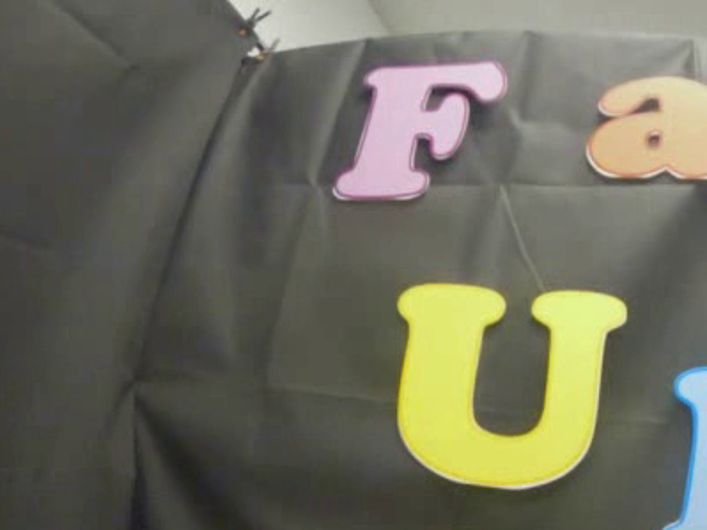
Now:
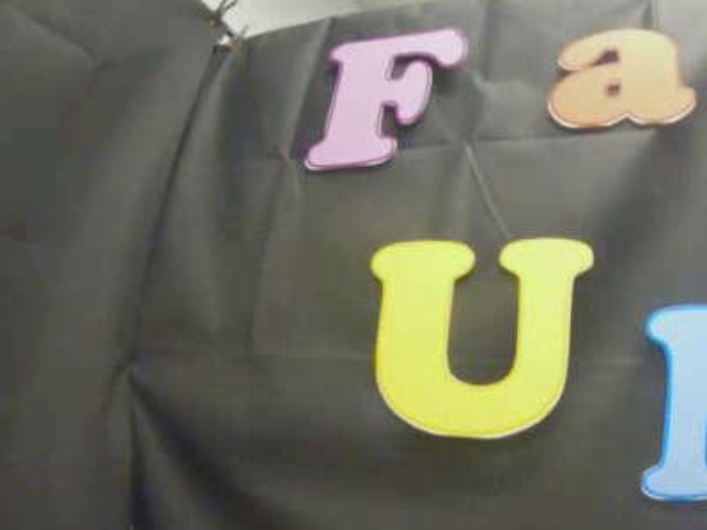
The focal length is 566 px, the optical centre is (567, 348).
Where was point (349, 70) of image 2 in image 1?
[384, 96]
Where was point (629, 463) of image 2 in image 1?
[650, 519]
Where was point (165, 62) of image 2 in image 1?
[193, 71]
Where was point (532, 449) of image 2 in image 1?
[553, 501]
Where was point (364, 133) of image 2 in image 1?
[396, 165]
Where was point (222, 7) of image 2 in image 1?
[254, 18]
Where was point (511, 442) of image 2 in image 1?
[533, 493]
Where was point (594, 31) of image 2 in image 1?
[636, 76]
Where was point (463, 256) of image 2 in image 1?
[494, 303]
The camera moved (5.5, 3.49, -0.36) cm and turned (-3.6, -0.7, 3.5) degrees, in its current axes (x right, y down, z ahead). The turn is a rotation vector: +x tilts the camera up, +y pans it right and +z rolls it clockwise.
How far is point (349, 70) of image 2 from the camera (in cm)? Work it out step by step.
Match in image 1: (384, 96)
Lens distortion: too large to triangulate
Depth ≈ 100.9 cm
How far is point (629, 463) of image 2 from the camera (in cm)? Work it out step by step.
Match in image 1: (650, 519)
Lens distortion: too large to triangulate
Depth ≈ 78.2 cm
